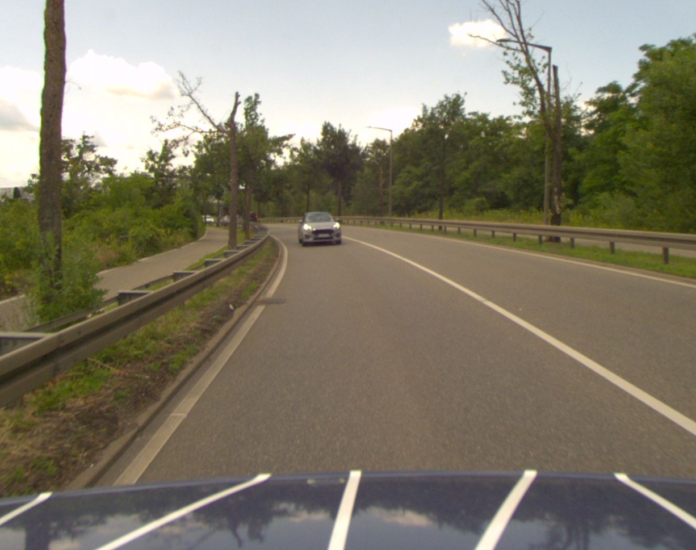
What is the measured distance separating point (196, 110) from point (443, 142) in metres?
14.6

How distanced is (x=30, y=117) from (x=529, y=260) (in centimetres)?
1529

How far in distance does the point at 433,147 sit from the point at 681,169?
1308 centimetres

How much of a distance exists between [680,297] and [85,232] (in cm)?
1861

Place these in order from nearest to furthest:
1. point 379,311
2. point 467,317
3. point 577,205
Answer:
point 467,317 < point 379,311 < point 577,205

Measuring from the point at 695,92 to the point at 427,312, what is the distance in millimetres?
12623

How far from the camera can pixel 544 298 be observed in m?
10.6

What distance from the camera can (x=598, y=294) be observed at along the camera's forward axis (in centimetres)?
1084

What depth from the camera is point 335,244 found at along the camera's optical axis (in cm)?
2440

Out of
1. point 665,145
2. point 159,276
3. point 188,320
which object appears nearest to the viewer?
point 188,320

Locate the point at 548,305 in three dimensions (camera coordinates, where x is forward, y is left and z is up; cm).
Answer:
(978, -377, -54)

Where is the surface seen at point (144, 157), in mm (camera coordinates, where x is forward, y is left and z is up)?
(36475, 14523, 8462)

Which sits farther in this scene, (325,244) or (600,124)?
(600,124)

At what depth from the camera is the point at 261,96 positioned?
3710cm

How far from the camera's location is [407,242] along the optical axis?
93.3 feet

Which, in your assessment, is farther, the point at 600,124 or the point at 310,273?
the point at 600,124

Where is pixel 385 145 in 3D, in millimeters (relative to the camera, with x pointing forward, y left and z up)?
(72174, -5428, 18620)

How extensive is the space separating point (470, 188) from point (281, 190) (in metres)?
31.9

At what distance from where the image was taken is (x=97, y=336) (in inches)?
166

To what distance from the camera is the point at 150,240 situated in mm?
17404

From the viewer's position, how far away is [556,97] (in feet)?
67.7

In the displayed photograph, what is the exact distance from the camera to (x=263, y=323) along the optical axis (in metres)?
8.17

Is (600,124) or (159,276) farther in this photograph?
(600,124)
